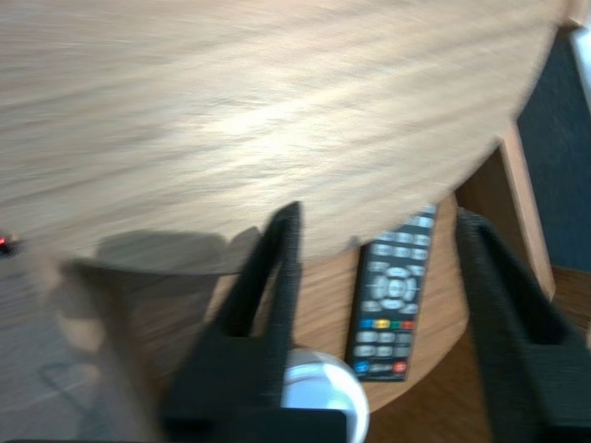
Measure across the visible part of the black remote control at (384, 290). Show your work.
True size ~ 5.1 cm
Edges: (356, 285), (421, 297)
Size in the image = sqrt((421 - 356)**2 + (297 - 285)**2) = 66 px
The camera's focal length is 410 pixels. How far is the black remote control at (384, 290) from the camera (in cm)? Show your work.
Depth = focal length * true size / size in the image = 410 * 5.1 / 66 = 31.7 cm
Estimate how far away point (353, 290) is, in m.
0.303
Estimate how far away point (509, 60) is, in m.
0.176
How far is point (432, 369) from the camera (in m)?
0.325
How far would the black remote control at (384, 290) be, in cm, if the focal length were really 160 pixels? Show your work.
Depth = focal length * true size / size in the image = 160 * 5.1 / 66 = 12.4 cm
